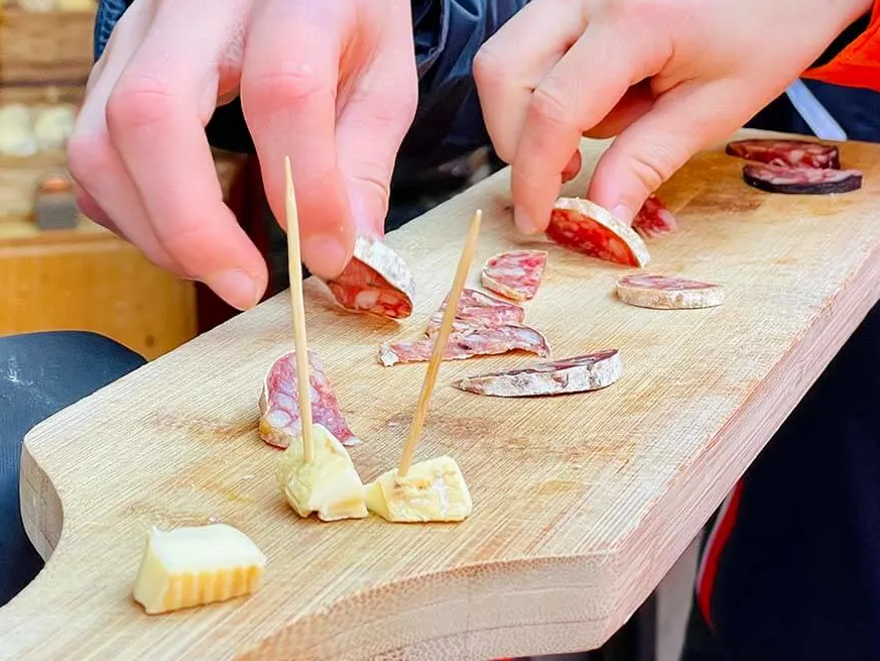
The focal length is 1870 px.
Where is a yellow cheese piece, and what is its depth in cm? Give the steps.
Location: (197, 568)
Edge pixels: (135, 580), (263, 553)
Apparent size = sqrt((263 - 135)^2 + (580 - 553)^2) = 131 px
Real size ≈ 2.7 cm
Distance from the camera = focal length * real size / apparent size = 1870 * 2.7 / 131 = 38.5 cm
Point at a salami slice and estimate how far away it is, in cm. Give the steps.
Location: (548, 376)
Edge pixels: (454, 386), (620, 367)
Apparent size = sqrt((620 - 454)^2 + (386 - 367)^2) = 167 px
Real size ≈ 4.2 cm
Distance from the camera = focal length * real size / apparent size = 1870 * 4.2 / 167 = 47.0 cm
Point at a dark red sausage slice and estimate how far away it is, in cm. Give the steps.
Location: (801, 180)
Edge pixels: (743, 176), (861, 182)
Apparent size = sqrt((861 - 743)^2 + (182 - 176)^2) = 118 px
Real size ≈ 3.8 cm
Distance from the camera = focal length * real size / apparent size = 1870 * 3.8 / 118 = 60.2 cm
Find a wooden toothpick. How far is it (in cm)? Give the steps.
Location: (298, 316)
Edge pixels: (286, 156), (307, 461)
Apparent size = sqrt((307 - 286)^2 + (461 - 156)^2) = 306 px
Real size ≈ 6.9 cm
Distance from the camera = focal length * real size / apparent size = 1870 * 6.9 / 306 = 42.2 cm
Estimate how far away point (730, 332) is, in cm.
50.0
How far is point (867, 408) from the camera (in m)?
0.65
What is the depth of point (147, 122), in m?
0.48
